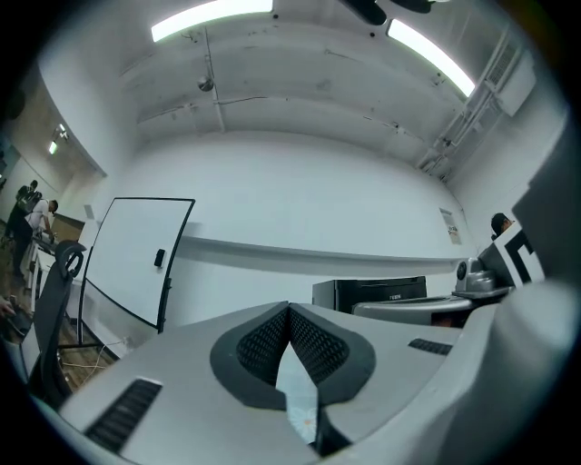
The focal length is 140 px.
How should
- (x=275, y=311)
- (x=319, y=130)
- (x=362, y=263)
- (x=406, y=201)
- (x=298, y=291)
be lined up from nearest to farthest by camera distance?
(x=275, y=311), (x=298, y=291), (x=362, y=263), (x=406, y=201), (x=319, y=130)

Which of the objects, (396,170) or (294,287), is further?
(396,170)

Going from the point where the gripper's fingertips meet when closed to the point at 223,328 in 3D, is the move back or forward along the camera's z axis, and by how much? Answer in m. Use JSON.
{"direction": "back", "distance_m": 0.049}

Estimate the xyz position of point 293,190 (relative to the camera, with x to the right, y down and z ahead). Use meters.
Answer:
(0.030, -0.362, 1.141)

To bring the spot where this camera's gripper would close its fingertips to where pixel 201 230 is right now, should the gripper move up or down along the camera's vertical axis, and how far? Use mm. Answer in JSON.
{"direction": "up", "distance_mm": 69}

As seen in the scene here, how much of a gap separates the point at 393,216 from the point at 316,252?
0.89 meters

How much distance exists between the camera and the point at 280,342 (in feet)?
0.29

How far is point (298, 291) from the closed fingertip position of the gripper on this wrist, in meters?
0.93

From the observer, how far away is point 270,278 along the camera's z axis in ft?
3.22

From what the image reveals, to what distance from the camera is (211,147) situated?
1.34 metres

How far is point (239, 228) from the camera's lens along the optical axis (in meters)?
0.96

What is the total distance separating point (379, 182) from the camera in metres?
1.32

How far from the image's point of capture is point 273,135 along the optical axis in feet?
4.92

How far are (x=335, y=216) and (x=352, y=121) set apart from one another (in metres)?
1.30

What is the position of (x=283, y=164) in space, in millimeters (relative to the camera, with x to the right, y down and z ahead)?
(-65, -669, 1268)

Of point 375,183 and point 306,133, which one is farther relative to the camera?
point 306,133

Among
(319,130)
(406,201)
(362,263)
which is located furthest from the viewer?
(319,130)

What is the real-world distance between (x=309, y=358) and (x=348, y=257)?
105.9 cm

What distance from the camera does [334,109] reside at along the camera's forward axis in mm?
1212

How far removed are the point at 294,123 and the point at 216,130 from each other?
3.567ft

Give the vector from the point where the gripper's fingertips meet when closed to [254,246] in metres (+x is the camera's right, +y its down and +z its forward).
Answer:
(-0.265, 0.050, 0.854)

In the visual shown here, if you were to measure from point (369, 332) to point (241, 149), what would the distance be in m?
1.72

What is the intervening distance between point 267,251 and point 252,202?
16.06 inches

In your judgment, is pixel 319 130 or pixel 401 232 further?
pixel 319 130

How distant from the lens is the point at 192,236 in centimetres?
90.0

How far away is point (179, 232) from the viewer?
2.461 ft

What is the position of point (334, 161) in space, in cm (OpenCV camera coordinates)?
(49.1, -79.0, 137.4)
